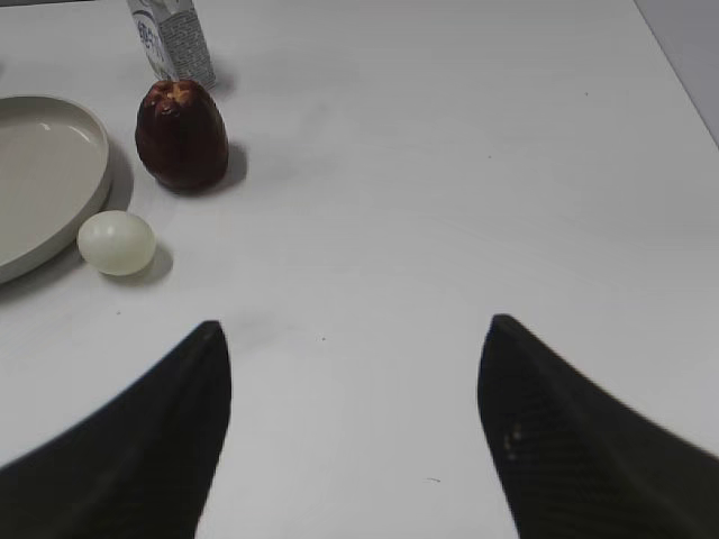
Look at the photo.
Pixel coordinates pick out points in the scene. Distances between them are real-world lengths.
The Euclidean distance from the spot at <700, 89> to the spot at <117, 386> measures 21.2 inches.
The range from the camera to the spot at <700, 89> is 19.6 inches.
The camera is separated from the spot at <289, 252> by 16.5 inches.
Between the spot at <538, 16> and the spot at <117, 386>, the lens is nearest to the spot at <117, 386>.
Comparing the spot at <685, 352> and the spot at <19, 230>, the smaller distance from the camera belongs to the spot at <685, 352>.
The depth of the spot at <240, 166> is 18.7 inches.
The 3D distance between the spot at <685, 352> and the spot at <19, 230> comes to 19.1 inches.
